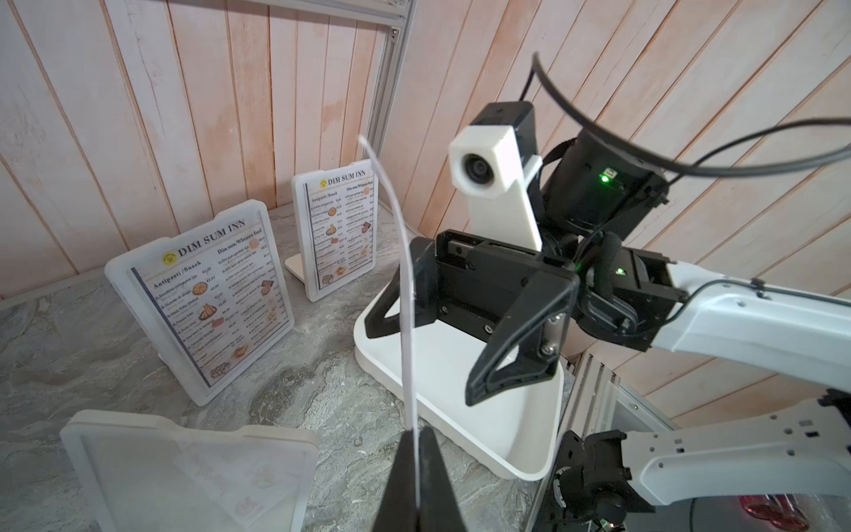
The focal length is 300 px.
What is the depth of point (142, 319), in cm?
29.9
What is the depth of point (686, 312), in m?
0.221
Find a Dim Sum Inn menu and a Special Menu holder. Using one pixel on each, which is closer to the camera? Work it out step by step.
Dim Sum Inn menu: at (199, 285), depth: about 33.8 cm
Special Menu holder: at (335, 202), depth: about 48.6 cm
Comparison: 33.8 < 48.6
Closer to the camera: Dim Sum Inn menu
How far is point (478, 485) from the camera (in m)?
0.445
